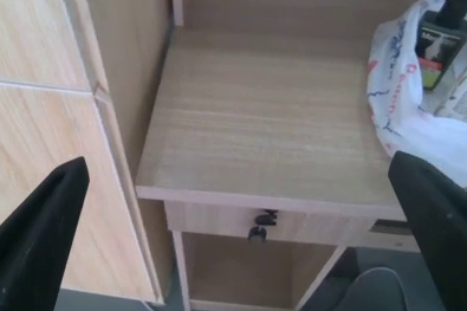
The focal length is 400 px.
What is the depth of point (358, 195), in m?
0.488
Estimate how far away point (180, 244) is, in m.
0.703
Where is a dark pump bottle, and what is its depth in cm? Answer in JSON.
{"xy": [443, 25], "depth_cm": 51.6}
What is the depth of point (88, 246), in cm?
78.7
